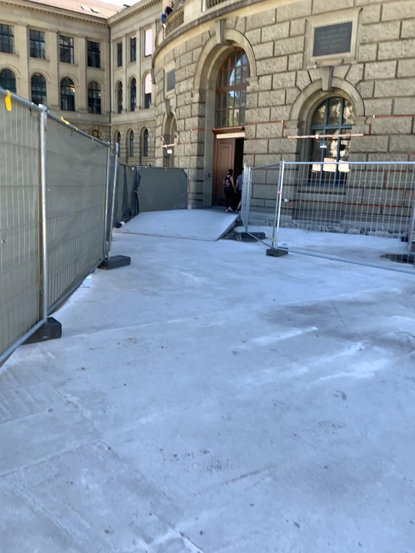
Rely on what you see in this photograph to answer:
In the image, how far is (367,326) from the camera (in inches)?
195

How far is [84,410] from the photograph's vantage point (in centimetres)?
287

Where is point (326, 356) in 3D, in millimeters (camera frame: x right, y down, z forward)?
(1039, 719, 4070)

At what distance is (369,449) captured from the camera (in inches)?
103

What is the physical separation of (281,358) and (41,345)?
2039mm

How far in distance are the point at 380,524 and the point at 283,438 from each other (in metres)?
0.75

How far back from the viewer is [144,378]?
11.2 ft

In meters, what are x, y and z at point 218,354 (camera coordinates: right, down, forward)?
(0.09, 0.68, 3.98)

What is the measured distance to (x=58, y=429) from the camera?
2.64 meters

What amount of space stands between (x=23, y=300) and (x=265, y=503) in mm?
2543

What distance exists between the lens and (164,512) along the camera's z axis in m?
2.03

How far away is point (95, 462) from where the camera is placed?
2.35 meters

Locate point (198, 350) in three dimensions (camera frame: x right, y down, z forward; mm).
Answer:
(-84, 660, 4059)

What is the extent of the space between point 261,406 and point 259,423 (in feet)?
0.78

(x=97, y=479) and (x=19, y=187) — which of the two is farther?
(x=19, y=187)

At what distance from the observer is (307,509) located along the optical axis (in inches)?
82.3

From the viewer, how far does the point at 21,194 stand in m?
3.51

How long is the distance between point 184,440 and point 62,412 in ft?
2.60

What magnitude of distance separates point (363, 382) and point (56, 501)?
241cm
